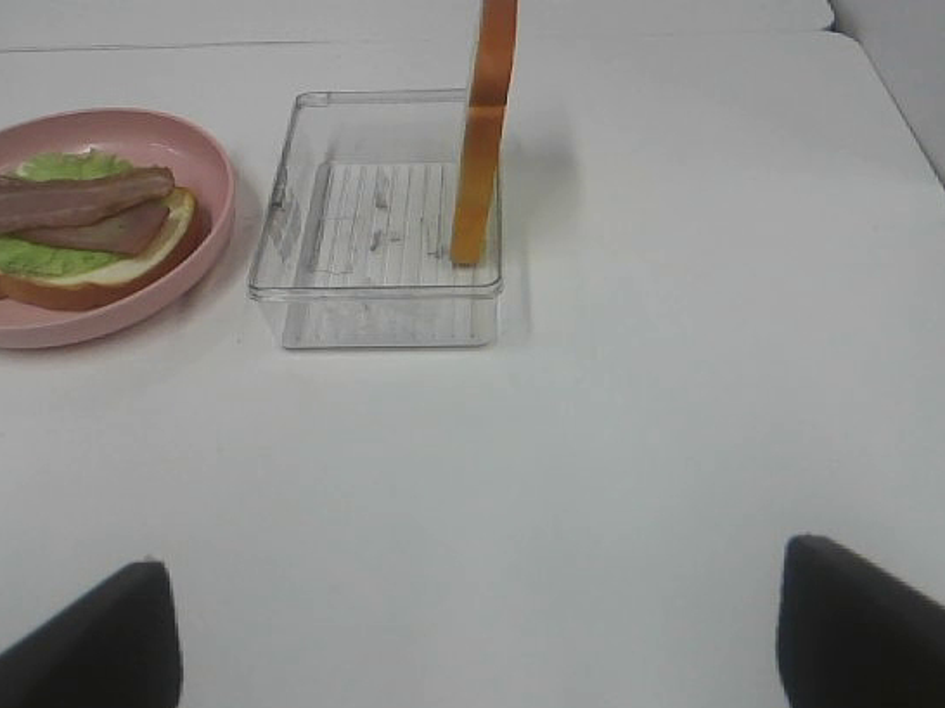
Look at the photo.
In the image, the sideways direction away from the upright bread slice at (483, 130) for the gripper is left.
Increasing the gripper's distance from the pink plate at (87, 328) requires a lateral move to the right.
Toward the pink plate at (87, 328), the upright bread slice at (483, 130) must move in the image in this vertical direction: down.
